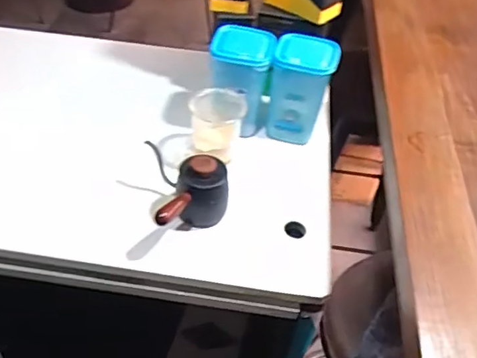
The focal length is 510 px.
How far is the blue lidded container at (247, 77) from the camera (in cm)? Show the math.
Edges: (265, 30), (242, 136)
Real span ≈ 17.9 cm
Span in the image = sqrt((265 - 242)^2 + (136 - 30)^2) = 108 px
Distance from the camera = focal length * real span / span in the image = 510 * 17.9 / 108 = 84.5 cm
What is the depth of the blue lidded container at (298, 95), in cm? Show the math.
Edges: (312, 36), (285, 142)
Real span ≈ 18.1 cm
Span in the image = sqrt((312 - 285)^2 + (142 - 36)^2) = 109 px
Distance from the camera = focal length * real span / span in the image = 510 * 18.1 / 109 = 84.7 cm
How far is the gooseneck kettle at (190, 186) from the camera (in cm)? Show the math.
Edges: (145, 141), (218, 223)
Real span ≈ 15.5 cm
Span in the image = sqrt((218 - 145)^2 + (223 - 141)^2) = 110 px
Distance from the camera = focal length * real span / span in the image = 510 * 15.5 / 110 = 71.9 cm
